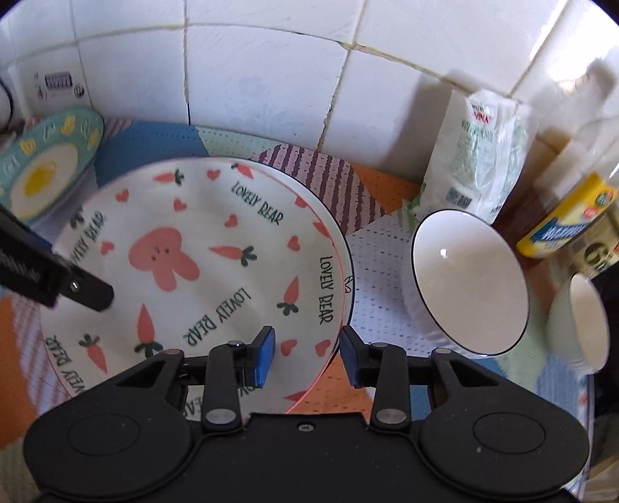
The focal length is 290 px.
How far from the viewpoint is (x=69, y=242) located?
13.3cm

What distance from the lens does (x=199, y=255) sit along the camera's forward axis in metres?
0.173

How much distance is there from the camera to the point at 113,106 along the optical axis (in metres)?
0.251

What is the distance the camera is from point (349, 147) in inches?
11.04

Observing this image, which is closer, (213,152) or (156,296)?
(156,296)

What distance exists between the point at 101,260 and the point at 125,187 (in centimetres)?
5.3

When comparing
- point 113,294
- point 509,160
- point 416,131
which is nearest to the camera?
point 113,294

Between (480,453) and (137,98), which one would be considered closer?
(480,453)

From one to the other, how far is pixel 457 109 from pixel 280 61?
0.157 metres

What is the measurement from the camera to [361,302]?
0.222m

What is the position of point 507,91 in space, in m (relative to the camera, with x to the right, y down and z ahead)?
(0.180, -0.160, 0.174)

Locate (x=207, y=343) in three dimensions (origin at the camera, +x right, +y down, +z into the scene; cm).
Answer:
(-5.6, 4.2, 15.0)

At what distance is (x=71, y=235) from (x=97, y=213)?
2.4 centimetres

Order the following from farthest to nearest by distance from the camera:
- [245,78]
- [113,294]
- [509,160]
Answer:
1. [245,78]
2. [509,160]
3. [113,294]

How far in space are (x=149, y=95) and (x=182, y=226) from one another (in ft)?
0.658

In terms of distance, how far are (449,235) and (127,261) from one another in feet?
0.782

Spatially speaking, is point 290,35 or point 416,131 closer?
point 290,35

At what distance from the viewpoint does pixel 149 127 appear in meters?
0.262

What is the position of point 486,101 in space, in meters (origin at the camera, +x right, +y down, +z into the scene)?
(0.148, -0.139, 0.174)

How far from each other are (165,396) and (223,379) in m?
0.017

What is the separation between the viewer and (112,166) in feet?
0.768

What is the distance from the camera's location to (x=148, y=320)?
146 millimetres

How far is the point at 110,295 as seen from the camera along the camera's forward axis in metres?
0.139
